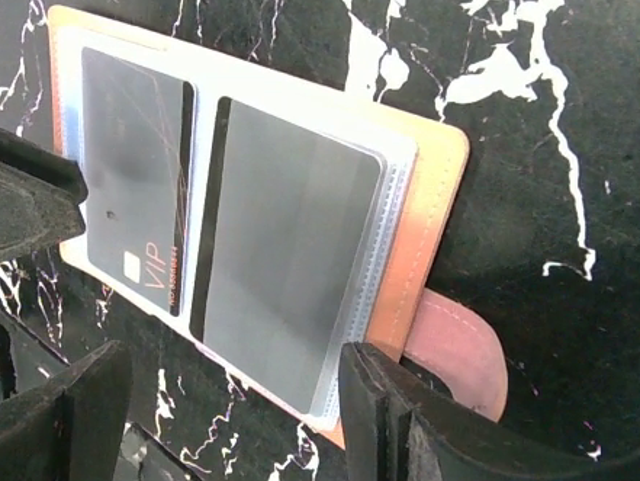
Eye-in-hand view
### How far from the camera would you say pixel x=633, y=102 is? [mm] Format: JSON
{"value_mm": 115}

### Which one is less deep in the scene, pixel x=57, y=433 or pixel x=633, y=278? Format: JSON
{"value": "pixel x=57, y=433"}

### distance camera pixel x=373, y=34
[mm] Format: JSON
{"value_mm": 141}

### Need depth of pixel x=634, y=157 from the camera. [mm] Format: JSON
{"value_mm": 117}

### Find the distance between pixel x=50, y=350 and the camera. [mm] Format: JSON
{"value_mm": 304}

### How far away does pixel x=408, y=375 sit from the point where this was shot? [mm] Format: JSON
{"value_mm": 116}

